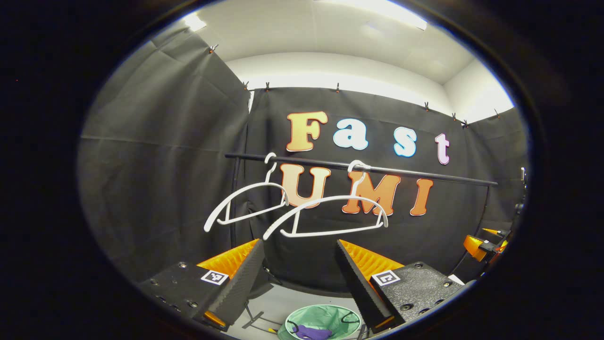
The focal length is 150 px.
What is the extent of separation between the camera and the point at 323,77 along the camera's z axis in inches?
48.02

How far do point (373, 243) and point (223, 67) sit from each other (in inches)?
63.59

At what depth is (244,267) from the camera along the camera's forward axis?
3.38 inches

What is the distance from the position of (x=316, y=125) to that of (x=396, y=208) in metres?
0.82

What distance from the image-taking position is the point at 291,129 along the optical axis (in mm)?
945

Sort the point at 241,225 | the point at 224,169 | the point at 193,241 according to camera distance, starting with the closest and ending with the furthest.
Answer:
the point at 193,241, the point at 224,169, the point at 241,225

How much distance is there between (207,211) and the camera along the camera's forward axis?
61.8 cm

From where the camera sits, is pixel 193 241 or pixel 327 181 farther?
pixel 327 181

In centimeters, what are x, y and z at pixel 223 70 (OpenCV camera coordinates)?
(-45.2, -67.2, 59.5)

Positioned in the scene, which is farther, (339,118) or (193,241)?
(339,118)

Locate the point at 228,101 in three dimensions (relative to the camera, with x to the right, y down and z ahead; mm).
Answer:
(-437, -479, 728)

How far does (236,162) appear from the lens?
45.5 centimetres

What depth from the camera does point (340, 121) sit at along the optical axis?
90.4cm

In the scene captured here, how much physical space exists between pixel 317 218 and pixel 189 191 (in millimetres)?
776

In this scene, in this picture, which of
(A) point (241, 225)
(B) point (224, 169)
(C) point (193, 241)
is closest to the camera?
(C) point (193, 241)

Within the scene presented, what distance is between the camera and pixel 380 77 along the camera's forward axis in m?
1.03

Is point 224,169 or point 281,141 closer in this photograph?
point 224,169

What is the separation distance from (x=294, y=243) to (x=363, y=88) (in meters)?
1.57

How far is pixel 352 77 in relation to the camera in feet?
3.69

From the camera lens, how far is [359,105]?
901mm

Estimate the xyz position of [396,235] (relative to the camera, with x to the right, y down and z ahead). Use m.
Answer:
(0.682, 0.514, 0.838)

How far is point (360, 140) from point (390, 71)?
109.8 cm

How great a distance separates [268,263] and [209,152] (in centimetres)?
114.8
